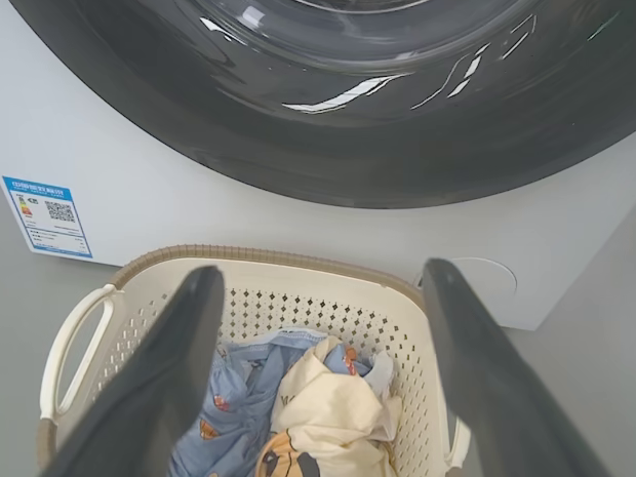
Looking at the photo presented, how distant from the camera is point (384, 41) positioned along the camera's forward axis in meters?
0.360

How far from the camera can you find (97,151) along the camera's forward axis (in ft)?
1.461

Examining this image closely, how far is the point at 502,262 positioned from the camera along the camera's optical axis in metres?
0.501

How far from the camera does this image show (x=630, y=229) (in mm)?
752

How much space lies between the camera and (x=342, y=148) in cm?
36.9

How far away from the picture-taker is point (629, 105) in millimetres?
303

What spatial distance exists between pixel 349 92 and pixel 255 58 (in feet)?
0.231

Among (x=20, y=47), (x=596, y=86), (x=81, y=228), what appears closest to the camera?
(x=596, y=86)

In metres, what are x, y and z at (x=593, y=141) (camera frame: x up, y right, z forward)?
(0.064, 0.183, 0.326)

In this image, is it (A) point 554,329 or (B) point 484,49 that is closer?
(B) point 484,49

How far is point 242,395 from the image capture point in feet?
1.399

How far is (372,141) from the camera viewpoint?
0.362 m

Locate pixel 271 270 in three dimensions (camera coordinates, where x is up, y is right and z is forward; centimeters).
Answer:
(-2.9, -4.2, 47.1)

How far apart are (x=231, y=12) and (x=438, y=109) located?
0.164 m

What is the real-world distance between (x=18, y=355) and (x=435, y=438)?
15.82 inches

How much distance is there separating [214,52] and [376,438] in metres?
0.346

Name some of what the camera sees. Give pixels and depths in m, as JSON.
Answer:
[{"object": "blue label sticker", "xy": [48, 216], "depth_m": 0.520}, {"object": "washing machine door", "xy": [92, 34], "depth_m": 0.330}]

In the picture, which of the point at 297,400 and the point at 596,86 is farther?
the point at 297,400
